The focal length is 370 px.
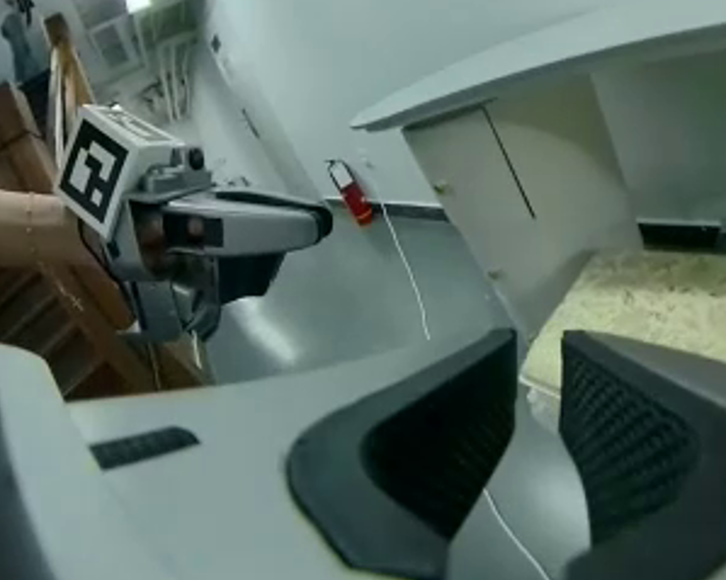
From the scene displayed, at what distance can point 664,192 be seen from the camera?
721 mm

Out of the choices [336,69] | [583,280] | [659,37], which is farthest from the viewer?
[336,69]

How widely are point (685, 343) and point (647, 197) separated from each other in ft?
2.297

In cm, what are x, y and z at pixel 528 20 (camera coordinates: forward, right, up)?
(72.1, 38.5, 70.0)

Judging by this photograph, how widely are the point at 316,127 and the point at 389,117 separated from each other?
1.989 metres

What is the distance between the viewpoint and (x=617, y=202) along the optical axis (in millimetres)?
609

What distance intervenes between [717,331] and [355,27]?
164.2 cm

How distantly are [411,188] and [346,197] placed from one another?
0.576 meters

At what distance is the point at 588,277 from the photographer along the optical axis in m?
0.476

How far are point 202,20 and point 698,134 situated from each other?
13.486ft

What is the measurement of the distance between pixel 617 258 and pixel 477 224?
0.278m

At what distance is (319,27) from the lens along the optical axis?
1.580m

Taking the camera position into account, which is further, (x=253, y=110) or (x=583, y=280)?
(x=253, y=110)

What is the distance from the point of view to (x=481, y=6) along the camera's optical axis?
805 millimetres

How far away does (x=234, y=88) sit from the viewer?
3.348 m

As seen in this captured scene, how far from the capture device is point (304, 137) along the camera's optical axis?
2618mm

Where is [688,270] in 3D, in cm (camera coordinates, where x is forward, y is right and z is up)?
(35.1, 39.9, -0.6)

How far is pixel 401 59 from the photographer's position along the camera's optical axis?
1.257 meters

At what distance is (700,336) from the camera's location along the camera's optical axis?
297 millimetres

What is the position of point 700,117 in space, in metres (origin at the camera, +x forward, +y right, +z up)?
(0.503, 0.717, 0.340)

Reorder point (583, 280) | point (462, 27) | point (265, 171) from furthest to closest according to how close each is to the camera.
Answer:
point (265, 171) > point (462, 27) > point (583, 280)

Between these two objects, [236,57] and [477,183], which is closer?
[477,183]

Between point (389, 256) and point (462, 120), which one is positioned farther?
point (389, 256)
